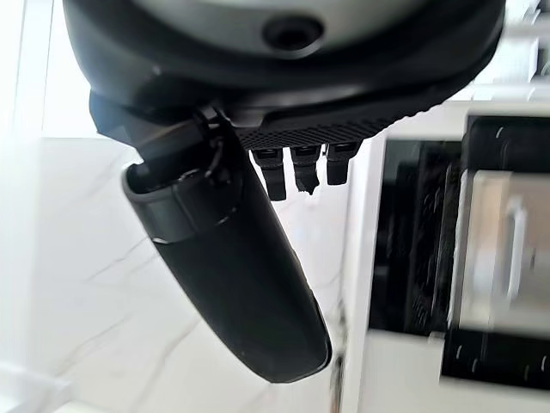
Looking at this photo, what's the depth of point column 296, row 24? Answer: 2 inches
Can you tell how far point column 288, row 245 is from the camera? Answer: 3 inches
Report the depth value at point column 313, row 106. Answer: 2 inches
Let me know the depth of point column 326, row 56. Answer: 2 inches
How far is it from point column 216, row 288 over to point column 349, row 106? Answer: 2 inches
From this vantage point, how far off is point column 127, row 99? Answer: 2 inches
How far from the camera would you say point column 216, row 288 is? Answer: 3 inches
